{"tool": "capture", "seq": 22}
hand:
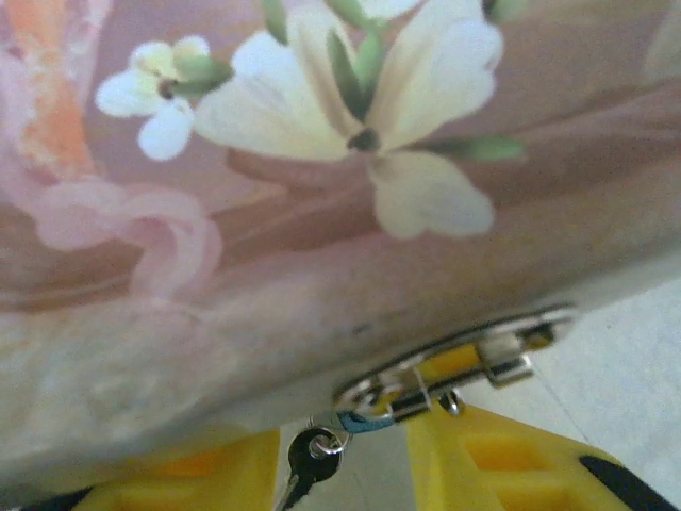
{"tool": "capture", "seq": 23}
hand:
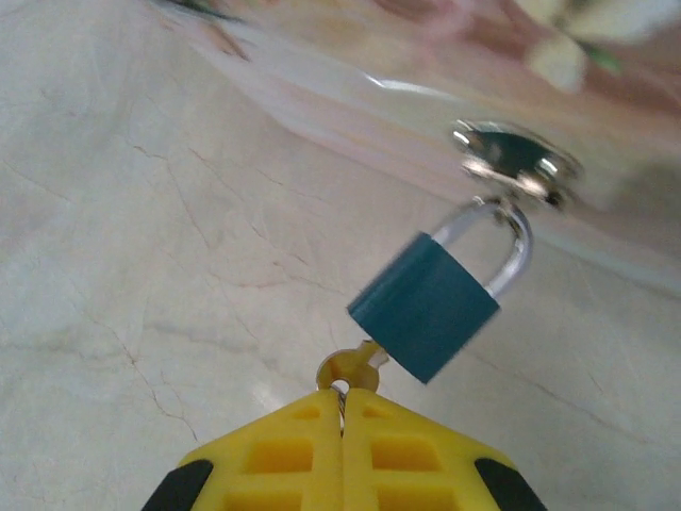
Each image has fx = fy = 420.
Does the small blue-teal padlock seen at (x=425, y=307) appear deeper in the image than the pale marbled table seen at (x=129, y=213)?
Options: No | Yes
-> No
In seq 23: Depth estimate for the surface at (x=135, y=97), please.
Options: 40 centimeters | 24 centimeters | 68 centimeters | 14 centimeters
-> 24 centimeters
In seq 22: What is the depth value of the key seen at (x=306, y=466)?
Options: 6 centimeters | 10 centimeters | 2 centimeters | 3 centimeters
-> 10 centimeters
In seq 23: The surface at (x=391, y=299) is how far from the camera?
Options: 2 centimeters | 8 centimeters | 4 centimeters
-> 8 centimeters
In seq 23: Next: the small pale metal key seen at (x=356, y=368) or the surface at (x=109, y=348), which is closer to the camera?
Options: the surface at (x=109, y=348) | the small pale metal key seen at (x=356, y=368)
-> the small pale metal key seen at (x=356, y=368)
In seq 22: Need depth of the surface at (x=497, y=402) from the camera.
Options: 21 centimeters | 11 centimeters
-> 11 centimeters
